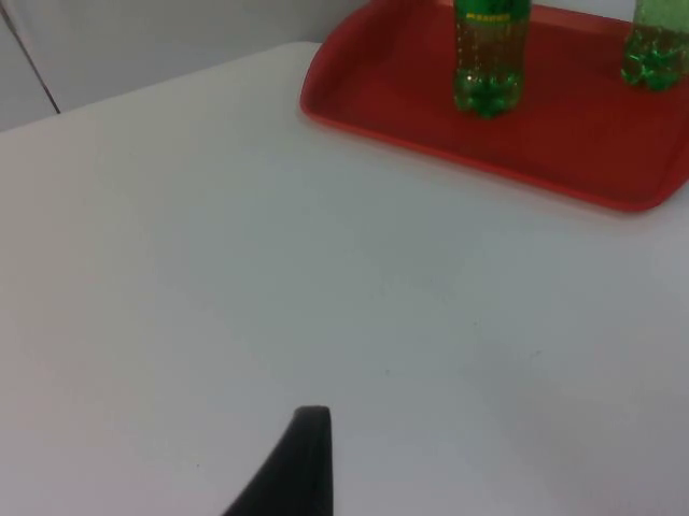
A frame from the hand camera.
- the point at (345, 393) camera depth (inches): 18
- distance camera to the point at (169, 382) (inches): 19
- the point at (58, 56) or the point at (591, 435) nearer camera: point at (591, 435)
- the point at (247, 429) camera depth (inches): 17
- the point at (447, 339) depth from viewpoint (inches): 19
